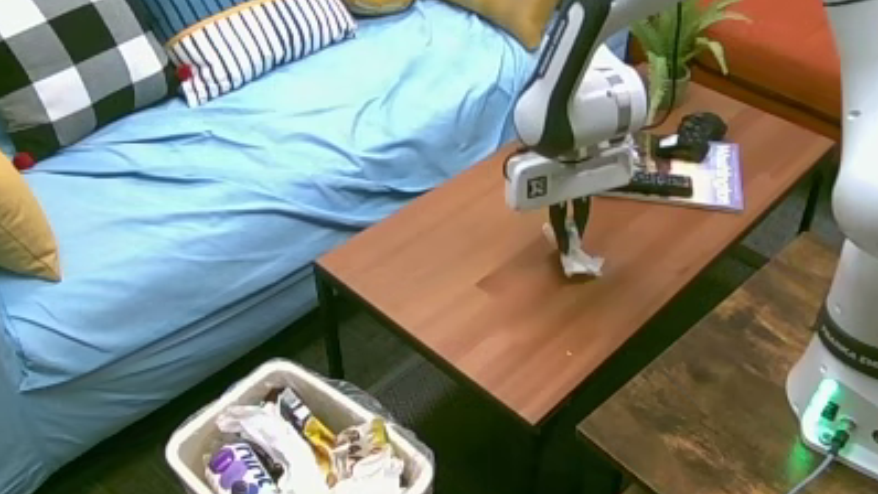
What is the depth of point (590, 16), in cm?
97.0
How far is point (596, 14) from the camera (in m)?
0.963
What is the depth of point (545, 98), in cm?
105.2
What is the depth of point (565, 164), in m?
1.231
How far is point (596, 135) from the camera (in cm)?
108.5
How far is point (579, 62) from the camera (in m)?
0.999
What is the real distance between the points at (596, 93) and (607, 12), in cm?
14.7
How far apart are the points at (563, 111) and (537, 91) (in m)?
0.046
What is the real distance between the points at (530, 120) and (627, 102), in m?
0.126
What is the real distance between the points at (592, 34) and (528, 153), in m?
0.285
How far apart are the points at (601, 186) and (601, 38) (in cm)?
35.1
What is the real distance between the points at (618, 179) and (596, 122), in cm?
23.5
